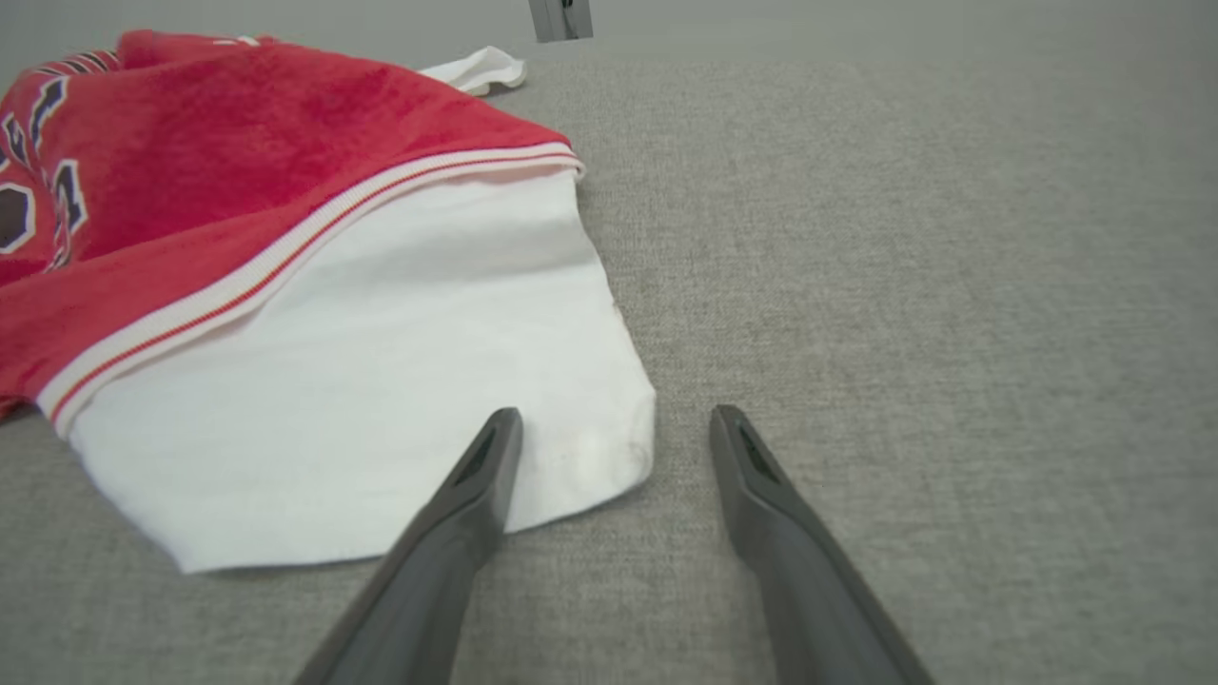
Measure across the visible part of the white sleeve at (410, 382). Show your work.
True span ~ 12.2 cm
Opposite edges: (105, 494), (616, 308)
Apparent span = sqrt((616 - 105)**2 + (494 - 308)**2) = 544 px
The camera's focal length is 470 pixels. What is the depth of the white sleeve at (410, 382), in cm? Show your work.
Depth = focal length * true span / apparent span = 470 * 12.2 / 544 = 10.5 cm
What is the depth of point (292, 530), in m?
0.096
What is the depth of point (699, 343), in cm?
11.4
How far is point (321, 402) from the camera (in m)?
0.110
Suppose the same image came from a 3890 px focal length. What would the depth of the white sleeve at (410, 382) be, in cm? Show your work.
Depth = focal length * true span / apparent span = 3890 * 12.2 / 544 = 87.2 cm
